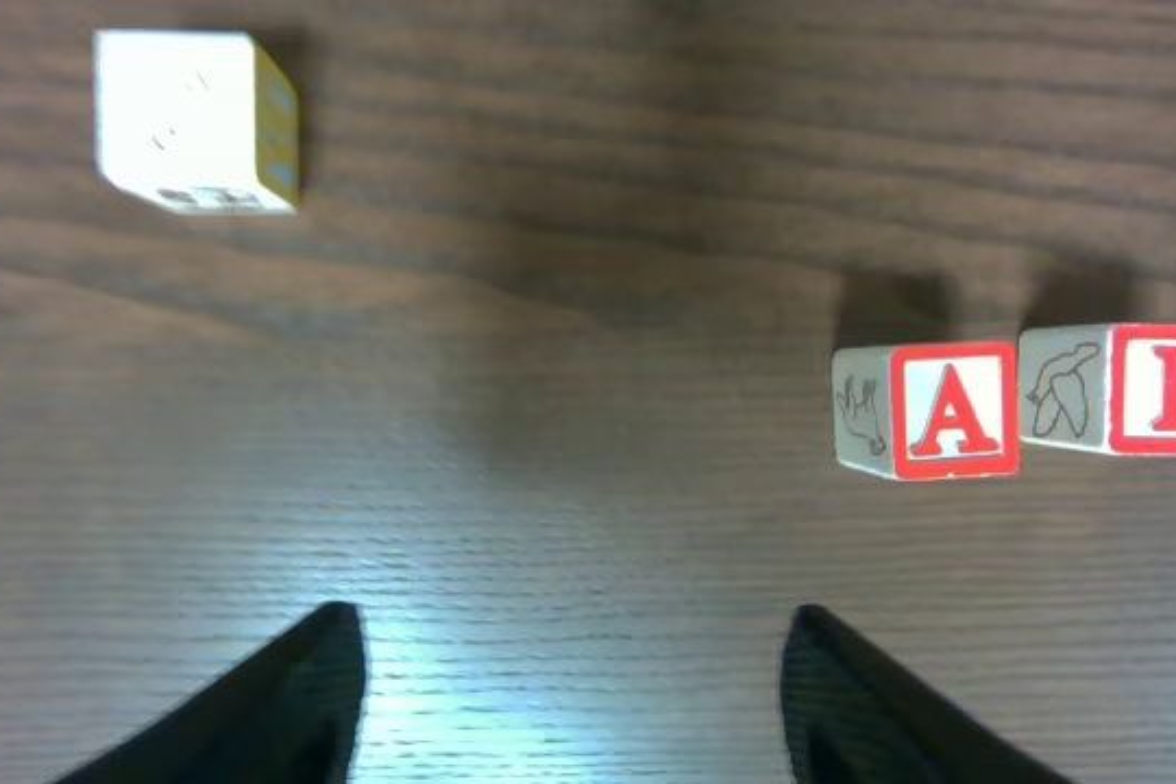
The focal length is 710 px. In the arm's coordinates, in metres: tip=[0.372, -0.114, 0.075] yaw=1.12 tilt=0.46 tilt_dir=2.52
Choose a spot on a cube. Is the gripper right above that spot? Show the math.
Cube: at (1124, 382)
Spot straight below the gripper: (535, 524)
Offset right in the picture ≈ 0.131 m
Offset up in the picture ≈ 0.038 m
Picture right, in the arm's axes = (cos(yaw), sin(yaw)) = (cos(1.12), sin(1.12)) = (0.436, 0.900)
Picture up, in the arm's axes = (-sin(yaw), cos(yaw)) = (-0.900, 0.436)
Move = offset right * picture right + offset up * picture up = 0.131 * (0.436, 0.900) + 0.038 * (-0.900, 0.436) = (0.023, 0.134) m
Goal = tip + move = (0.372, -0.114) + (0.023, 0.134) = (0.395, 0.020) m
Distance to move = sqrt(0.023^2 + 0.134^2) = 0.136 m
Lined up (within 0.02 m)? 0.136 >= 0.02, so no
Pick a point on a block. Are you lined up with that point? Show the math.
Block: at (922, 395)
Spot straight below the gripper: (535, 524)
Offset right in the picture ≈ 0.083 m
Offset up in the picture ≈ 0.035 m
Picture right, in the arm's axes = (cos(yaw), sin(yaw)) = (cos(1.12), sin(1.12)) = (0.436, 0.900)
Picture up, in the arm's axes = (-sin(yaw), cos(yaw)) = (-0.900, 0.436)
Move = offset right * picture right + offset up * picture up = 0.083 * (0.436, 0.900) + 0.035 * (-0.900, 0.436) = (0.005, 0.090) m
Goal = tip + move = (0.372, -0.114) + (0.005, 0.090) = (0.377, -0.024) m
Distance to move = sqrt(0.005^2 + 0.090^2) = 0.090 m
Lined up (within 0.02 m)? 0.090 >= 0.02, so no
